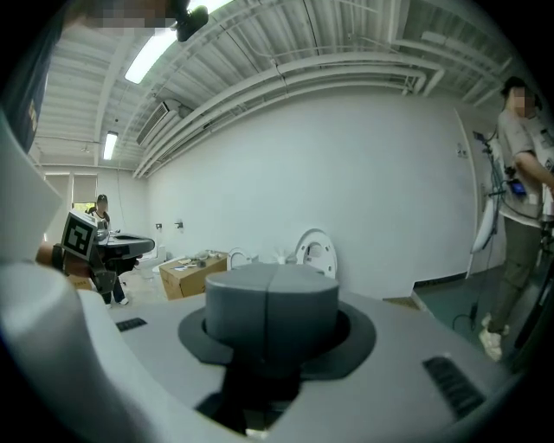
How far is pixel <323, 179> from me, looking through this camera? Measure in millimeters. around 1169 millimeters
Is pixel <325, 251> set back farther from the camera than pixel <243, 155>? no
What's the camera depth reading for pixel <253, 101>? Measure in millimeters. around 1230 millimeters
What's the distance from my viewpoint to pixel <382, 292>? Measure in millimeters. around 1010 millimeters
